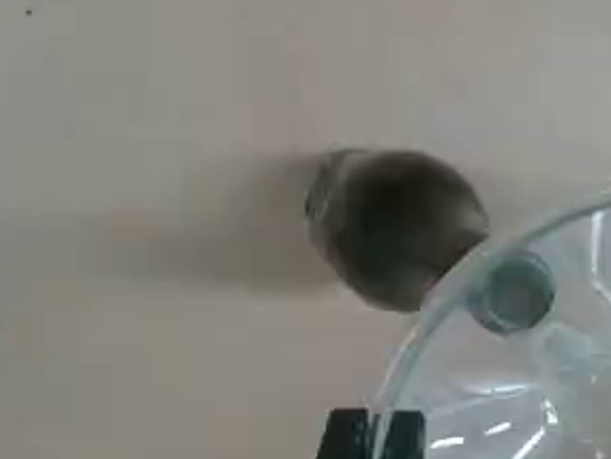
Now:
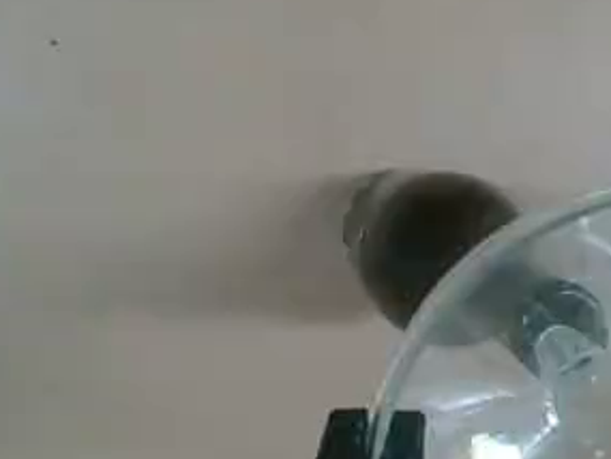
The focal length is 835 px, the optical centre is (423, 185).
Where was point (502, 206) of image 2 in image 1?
[468, 187]
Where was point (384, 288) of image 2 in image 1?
[349, 262]
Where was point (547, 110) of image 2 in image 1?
[505, 98]
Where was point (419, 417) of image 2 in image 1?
on the gripper
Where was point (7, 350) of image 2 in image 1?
out of view
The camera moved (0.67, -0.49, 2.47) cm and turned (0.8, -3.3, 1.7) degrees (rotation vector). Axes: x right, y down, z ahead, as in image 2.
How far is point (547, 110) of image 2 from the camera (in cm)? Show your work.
In image 1: (505, 98)
Lens distortion: small
Corrected for the turn = (505, 98) rotated by (-0.8, 3.3, -1.7) degrees = (551, 106)
Disparity in x = 551 - 547 = 4 px, too small to triangulate
Depth by eye ≈ 54.9 cm
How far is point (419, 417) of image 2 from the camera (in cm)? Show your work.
In image 1: it moves with the camera, so can't triangulate
Depth by eye ≈ 14.6 cm
